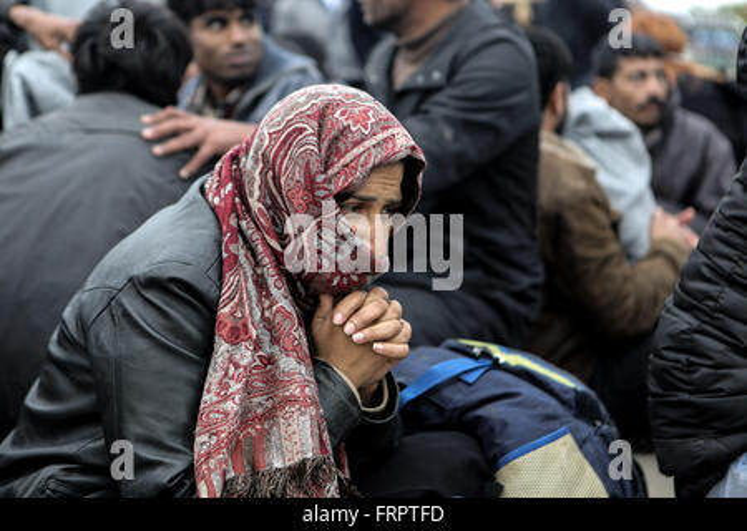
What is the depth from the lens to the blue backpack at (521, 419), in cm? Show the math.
Edges: (424, 346), (640, 497)
Physical size across the line of sight ≈ 35.4 cm
Size in pixels = √((640 − 424)² + (497 − 346)²) = 264 px
Focal length ≈ 1990 px
Depth = focal length × physical size ÷ size in pixels = 1990 × 35.4 ÷ 264 = 266.8 cm
